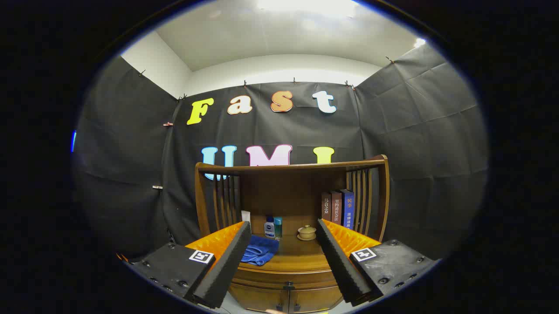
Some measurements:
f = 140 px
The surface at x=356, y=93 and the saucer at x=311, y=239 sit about 64.6 in from each other.
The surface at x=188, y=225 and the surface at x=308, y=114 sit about 65.5 in from each other.
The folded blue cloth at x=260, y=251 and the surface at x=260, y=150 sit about 33.7 in from each other.
